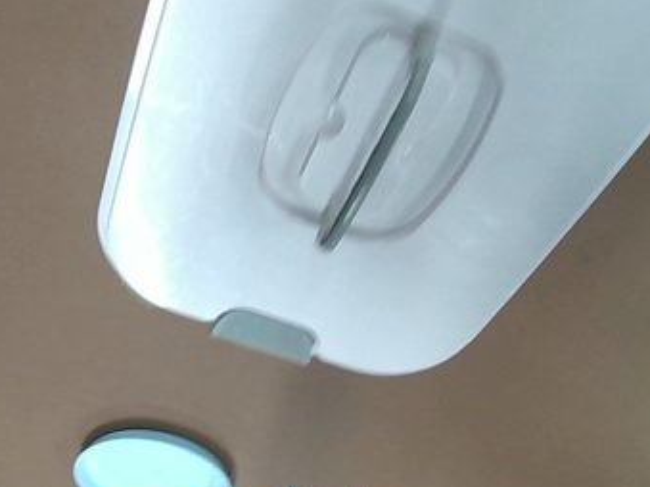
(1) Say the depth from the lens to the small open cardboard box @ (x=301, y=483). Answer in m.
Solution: Small open cardboard box not found.
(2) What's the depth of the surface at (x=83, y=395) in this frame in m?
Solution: 0.764 metres.
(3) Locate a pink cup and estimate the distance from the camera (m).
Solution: Not in frame.
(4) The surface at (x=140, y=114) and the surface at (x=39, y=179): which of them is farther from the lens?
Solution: The surface at (x=39, y=179).
